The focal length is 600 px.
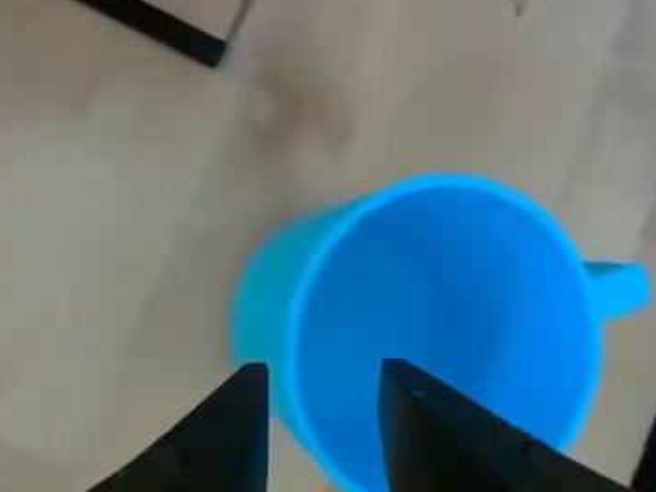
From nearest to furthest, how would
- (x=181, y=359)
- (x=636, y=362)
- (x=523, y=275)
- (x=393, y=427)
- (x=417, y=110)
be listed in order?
(x=393, y=427), (x=523, y=275), (x=181, y=359), (x=417, y=110), (x=636, y=362)

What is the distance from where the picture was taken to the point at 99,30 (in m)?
0.21

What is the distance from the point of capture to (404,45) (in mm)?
255

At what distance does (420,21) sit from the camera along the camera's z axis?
10.14 inches

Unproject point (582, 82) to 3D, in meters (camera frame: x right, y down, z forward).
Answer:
(0.112, -0.073, 0.288)

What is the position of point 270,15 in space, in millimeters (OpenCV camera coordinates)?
(-23, -88, 234)

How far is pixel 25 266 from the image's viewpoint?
0.20 meters

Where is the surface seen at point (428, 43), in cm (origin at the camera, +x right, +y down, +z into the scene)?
(4.0, -8.3, 25.9)

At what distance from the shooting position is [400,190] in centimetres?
15.9

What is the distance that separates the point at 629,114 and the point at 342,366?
0.18 metres

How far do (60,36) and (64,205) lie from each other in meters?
0.06

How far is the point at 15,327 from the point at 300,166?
12.1cm

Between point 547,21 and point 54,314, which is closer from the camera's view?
point 54,314

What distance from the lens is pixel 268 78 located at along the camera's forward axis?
23.3cm

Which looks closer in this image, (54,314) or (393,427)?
(393,427)

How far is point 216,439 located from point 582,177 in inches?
10.11

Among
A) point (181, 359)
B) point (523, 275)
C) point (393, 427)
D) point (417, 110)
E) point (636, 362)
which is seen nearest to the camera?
point (393, 427)

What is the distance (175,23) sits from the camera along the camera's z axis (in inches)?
8.67

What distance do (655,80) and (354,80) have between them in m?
0.15

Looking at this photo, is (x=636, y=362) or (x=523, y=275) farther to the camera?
(x=636, y=362)

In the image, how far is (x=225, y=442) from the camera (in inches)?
2.75

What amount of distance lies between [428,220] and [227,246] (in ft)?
0.24

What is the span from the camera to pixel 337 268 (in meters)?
0.23
